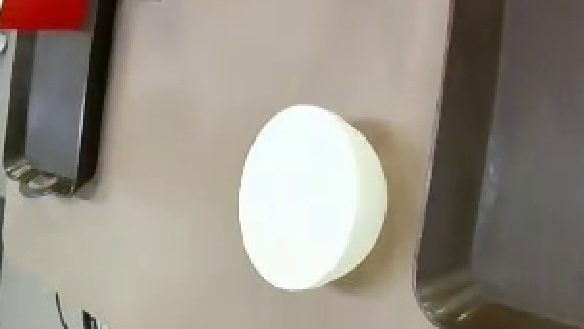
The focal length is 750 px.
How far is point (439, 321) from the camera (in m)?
0.382
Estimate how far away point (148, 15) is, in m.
0.723
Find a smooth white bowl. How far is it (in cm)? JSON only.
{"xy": [314, 175], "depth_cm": 44.3}
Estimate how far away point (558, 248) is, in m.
0.348
